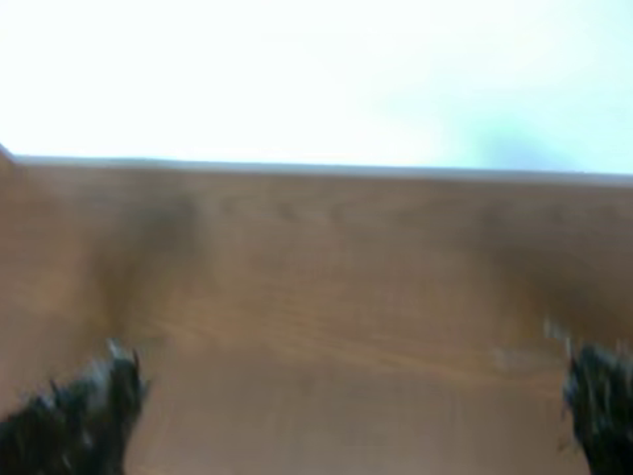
Which object, the spot at pixel x=144, y=230 or the spot at pixel x=273, y=46, has more distance to the camera?
the spot at pixel x=144, y=230
what depth is the spot at pixel x=50, y=379 at
Use millimeters.
roughly 652mm
Depth of the spot at pixel x=256, y=425 from the viewer (millimeters)?
roughly 543mm
If you stretched a string from the spot at pixel x=273, y=46 straight to the spot at pixel x=50, y=379, how long would it be (millimeters)?
roughly 583mm
Could you estimate how far the spot at pixel x=426, y=337 is from the camera (millimeters)?
roughly 556mm
